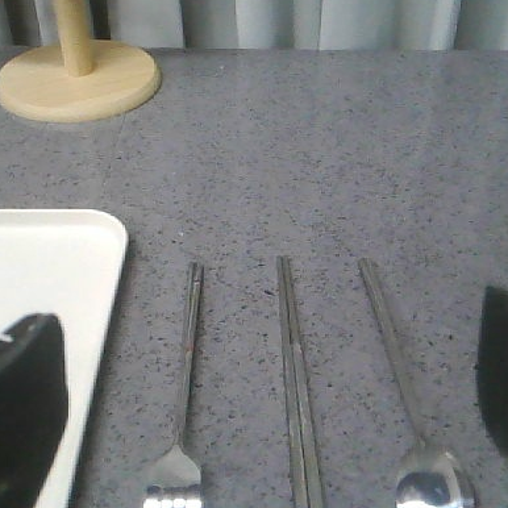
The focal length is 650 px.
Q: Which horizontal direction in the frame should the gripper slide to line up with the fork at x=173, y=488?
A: Left.
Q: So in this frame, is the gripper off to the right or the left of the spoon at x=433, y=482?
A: Left.
